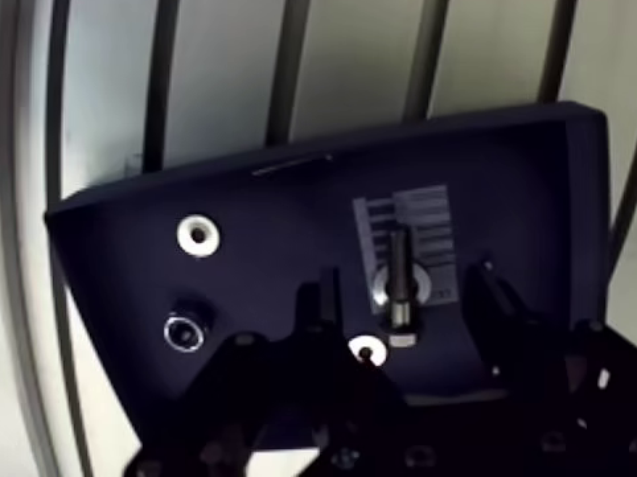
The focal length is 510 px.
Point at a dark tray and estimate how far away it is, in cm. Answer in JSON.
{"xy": [512, 179], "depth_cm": 18.2}
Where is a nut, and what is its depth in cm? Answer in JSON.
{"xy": [183, 332], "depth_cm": 21.2}
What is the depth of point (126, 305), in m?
0.214
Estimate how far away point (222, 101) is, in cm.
18.7
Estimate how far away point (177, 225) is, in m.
0.200
